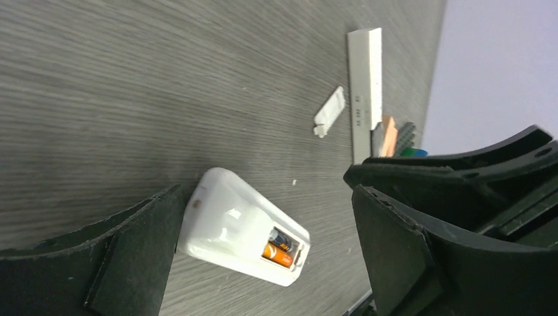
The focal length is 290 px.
Would you say the orange battery is less than 3.9 centimeters from the gripper's fingertips? no
